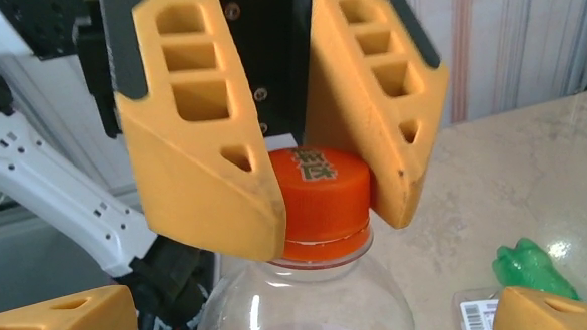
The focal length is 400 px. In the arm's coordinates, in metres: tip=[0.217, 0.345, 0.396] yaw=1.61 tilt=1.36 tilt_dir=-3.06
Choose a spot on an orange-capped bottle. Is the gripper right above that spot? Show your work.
Orange-capped bottle: at (310, 327)
Spot straight below the gripper: (314, 304)
Offset right in the picture ≈ -0.001 m
Offset up in the picture ≈ -0.005 m
Picture right, in the arm's axes = (cos(yaw), sin(yaw)) = (cos(1.61), sin(1.61)) = (-0.039, 0.999)
Picture up, in the arm's axes = (-sin(yaw), cos(yaw)) = (-0.999, -0.039)
Move = offset right × picture right + offset up × picture up = -0.001 × (-0.039, 0.999) + (-0.005) × (-0.999, -0.039) = (0.005, -0.001) m
Target = tip + move = (0.217, 0.345) + (0.005, -0.001) = (0.222, 0.344) m
Length of the move = √(0.005² + (-0.001)²) = 0.005 m
Lined up (within 0.02 m)? 0.005 < 0.02, so yes
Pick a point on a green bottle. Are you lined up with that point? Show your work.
Green bottle: at (524, 265)
Spot straight below the gripper: (314, 304)
Offset right in the picture ≈ 0.183 m
Offset up in the picture ≈ 0.219 m
Picture right, in the arm's axes = (cos(yaw), sin(yaw)) = (cos(1.61), sin(1.61)) = (-0.039, 0.999)
Picture up, in the arm's axes = (-sin(yaw), cos(yaw)) = (-0.999, -0.039)
Move = offset right × picture right + offset up × picture up = 0.183 × (-0.039, 0.999) + 0.219 × (-0.999, -0.039) = (-0.226, 0.174) m
Target = tip + move = (0.217, 0.345) + (-0.226, 0.174) = (-0.009, 0.519) m
Length of the move = √((-0.226)² + 0.174²) = 0.285 m
Lined up (within 0.02 m)? 0.285 ≥ 0.02, so no
